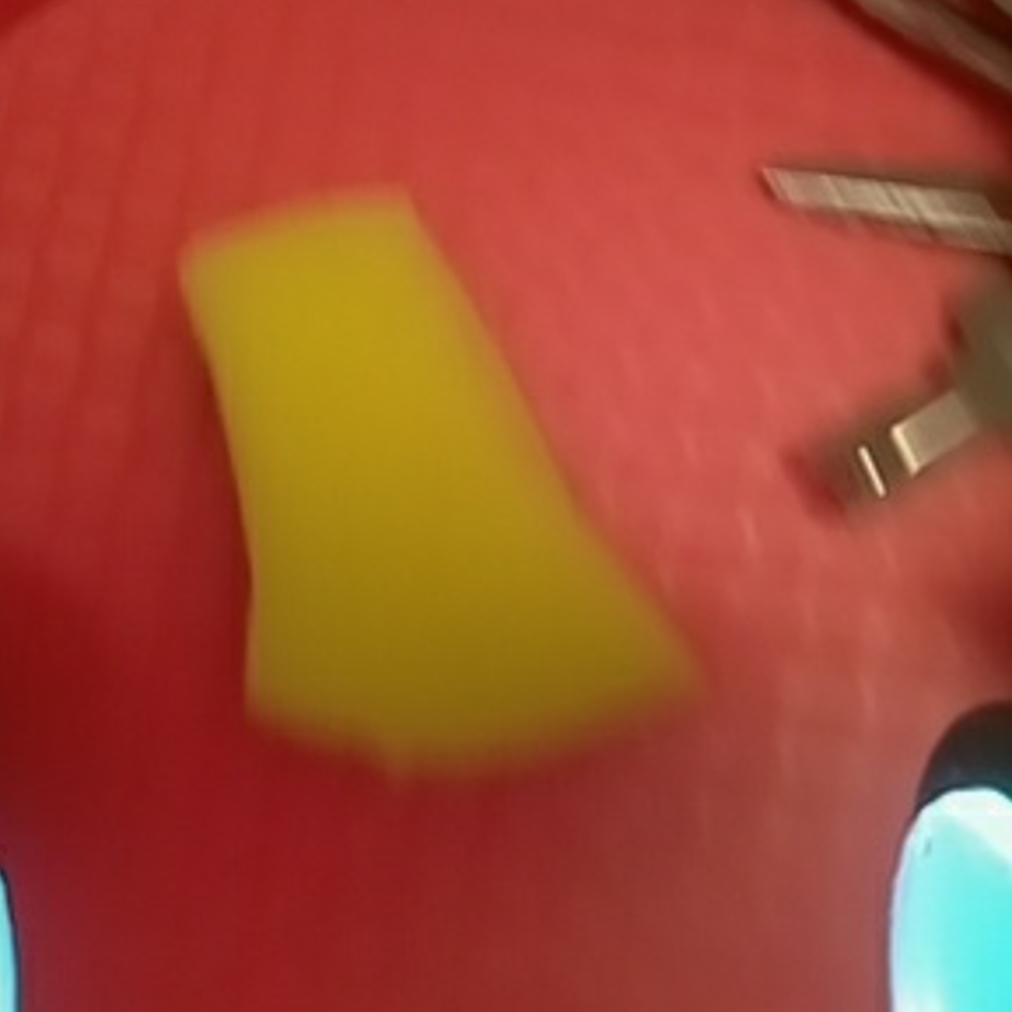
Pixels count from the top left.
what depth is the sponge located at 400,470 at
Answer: 10.9 cm
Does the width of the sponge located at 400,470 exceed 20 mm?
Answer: yes
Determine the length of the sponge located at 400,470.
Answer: 5.7 cm
